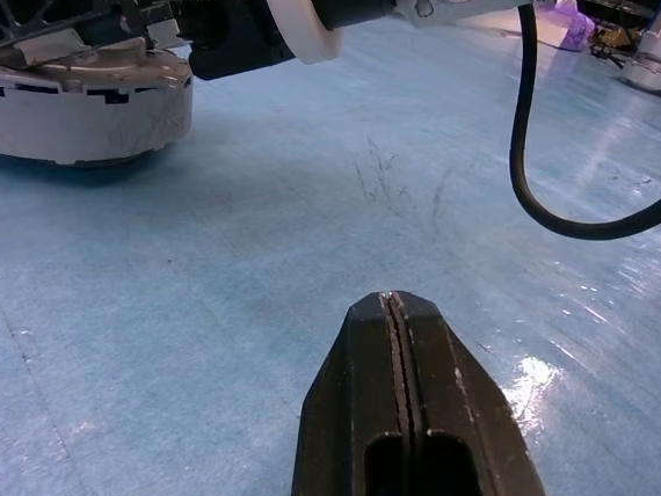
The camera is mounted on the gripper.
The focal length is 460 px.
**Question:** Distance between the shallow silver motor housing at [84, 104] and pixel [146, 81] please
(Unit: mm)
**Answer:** Approx. 23 mm.

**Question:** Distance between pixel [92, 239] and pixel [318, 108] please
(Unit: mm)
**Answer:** Approx. 177 mm.

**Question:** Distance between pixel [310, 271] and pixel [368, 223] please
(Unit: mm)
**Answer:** Approx. 45 mm.

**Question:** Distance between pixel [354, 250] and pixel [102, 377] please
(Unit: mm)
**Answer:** Approx. 97 mm.

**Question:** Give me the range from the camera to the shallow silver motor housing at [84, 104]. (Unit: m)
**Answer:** Approx. 0.146 m.

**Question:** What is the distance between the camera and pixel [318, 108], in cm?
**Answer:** Approx. 28.9 cm.

